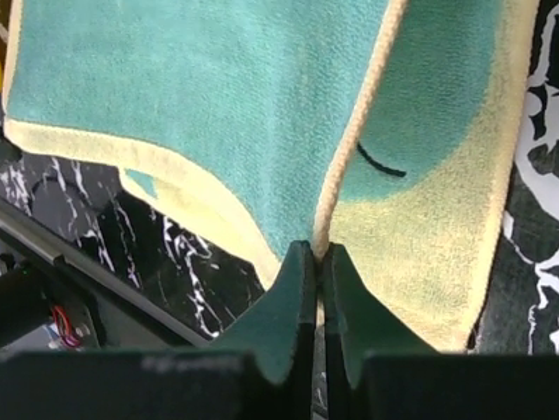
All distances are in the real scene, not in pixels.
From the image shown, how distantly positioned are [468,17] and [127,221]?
29.4 centimetres

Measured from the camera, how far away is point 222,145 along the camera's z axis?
0.206 metres

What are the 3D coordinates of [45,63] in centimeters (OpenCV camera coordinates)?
(-11.0, -6.9, 26.5)

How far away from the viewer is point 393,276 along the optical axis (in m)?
0.228

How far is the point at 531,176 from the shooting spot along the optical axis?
0.171 metres

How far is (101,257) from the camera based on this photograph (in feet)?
1.491

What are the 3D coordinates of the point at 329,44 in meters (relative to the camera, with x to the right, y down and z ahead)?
(0.016, -0.051, 0.168)

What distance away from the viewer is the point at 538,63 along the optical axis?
15.5 centimetres

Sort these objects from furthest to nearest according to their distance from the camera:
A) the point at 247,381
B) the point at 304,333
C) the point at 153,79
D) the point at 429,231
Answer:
the point at 153,79 → the point at 429,231 → the point at 304,333 → the point at 247,381

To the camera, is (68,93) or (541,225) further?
(68,93)

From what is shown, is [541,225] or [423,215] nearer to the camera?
[541,225]

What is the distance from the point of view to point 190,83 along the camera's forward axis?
0.710 ft

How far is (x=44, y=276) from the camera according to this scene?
0.543 meters

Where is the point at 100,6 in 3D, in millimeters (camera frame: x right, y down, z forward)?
(-78, -90, 244)

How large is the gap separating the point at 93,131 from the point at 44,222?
29.9 centimetres

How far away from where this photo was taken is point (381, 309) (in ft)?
0.314

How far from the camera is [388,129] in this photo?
0.198 m

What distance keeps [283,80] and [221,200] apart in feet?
0.168

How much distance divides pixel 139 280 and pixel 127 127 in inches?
8.13

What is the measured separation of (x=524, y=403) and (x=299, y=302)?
0.231 feet

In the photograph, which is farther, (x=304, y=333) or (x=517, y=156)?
(x=517, y=156)

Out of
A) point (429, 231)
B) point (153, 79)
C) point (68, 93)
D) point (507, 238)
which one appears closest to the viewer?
point (507, 238)

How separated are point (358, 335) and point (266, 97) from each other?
12.1 cm
